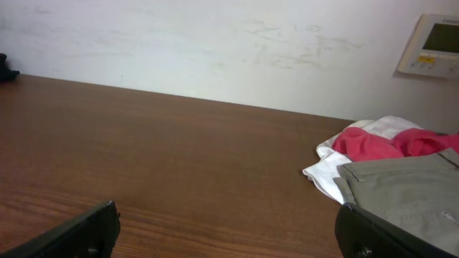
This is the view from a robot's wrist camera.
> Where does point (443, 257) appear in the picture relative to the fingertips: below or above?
Below.
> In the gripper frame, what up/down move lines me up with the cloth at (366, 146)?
Down by 5.7 in.
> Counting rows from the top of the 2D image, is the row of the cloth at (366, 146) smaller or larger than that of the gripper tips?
Smaller.
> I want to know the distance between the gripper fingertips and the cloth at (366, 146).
About 17.2 in.
